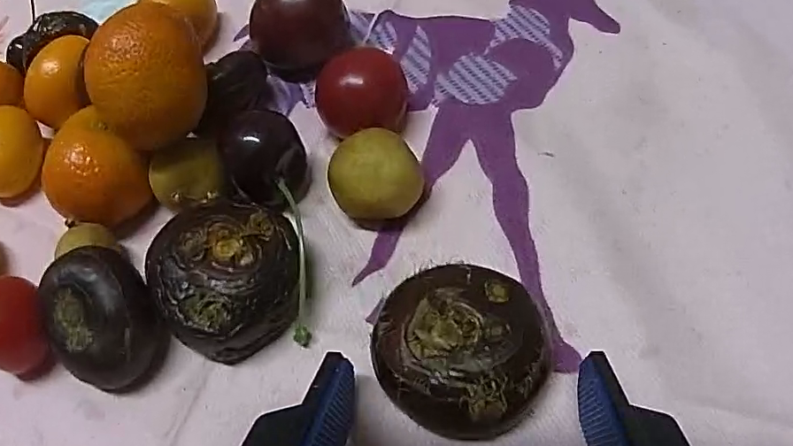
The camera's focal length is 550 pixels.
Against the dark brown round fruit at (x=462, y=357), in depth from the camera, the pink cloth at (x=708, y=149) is farther.
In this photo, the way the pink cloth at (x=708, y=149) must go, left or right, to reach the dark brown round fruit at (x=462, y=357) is left.
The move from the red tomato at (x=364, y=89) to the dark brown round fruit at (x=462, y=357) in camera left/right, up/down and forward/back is 3.1 centimetres to the right, 7.0 centimetres down and 4.6 centimetres back.
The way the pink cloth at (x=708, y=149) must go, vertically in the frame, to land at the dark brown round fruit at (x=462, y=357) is down.
